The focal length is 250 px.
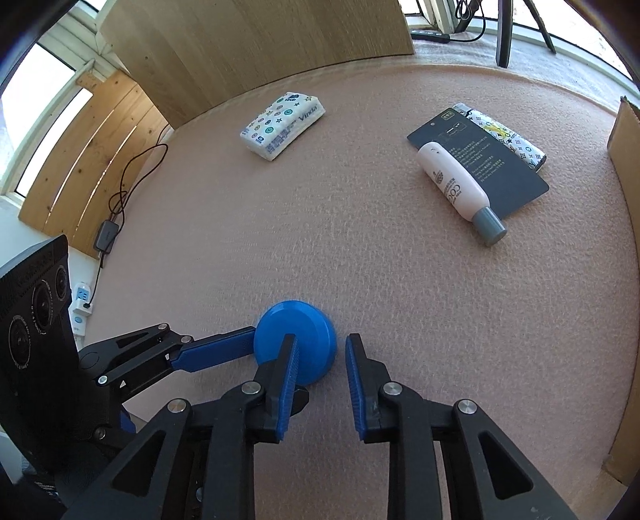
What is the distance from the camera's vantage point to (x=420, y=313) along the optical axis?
120 millimetres

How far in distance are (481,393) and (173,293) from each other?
262 mm

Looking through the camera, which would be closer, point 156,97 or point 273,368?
point 273,368

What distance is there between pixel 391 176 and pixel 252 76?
33.9cm

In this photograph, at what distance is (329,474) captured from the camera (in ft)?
0.357

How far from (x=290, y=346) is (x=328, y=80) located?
1.002 ft

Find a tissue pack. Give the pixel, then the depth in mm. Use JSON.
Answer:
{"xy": [282, 124], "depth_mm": 187}

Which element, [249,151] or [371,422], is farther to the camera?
[249,151]

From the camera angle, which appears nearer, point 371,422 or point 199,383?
point 371,422

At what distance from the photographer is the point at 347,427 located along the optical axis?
0.379 feet

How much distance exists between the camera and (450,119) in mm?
137

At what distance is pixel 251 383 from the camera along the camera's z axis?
81mm

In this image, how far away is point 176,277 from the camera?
0.221m

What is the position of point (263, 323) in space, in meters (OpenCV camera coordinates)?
(-0.033, 0.026, 0.139)

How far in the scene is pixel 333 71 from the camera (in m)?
0.240

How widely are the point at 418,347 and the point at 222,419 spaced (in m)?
0.096

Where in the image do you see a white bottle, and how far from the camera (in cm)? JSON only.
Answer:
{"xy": [456, 188], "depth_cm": 11.4}

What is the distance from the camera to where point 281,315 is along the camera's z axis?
136 millimetres

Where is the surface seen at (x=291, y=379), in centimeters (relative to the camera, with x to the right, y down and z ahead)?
(-1.2, 4.1, 9.4)
